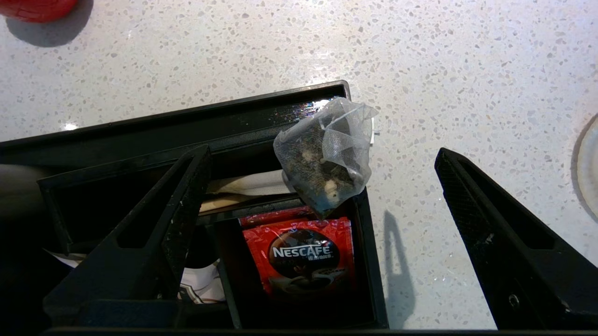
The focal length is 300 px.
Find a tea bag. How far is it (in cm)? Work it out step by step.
Pixel: (327, 156)
Edge pixels: (311, 115), (360, 193)
Apparent size = sqrt((360 - 311)^2 + (193 - 115)^2) = 92 px
Real size: about 3.9 cm
Distance = focal length * real size / apparent size = 300 * 3.9 / 92 = 12.7 cm
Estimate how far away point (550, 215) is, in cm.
22.1
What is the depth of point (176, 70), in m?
0.245
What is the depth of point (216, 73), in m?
0.242
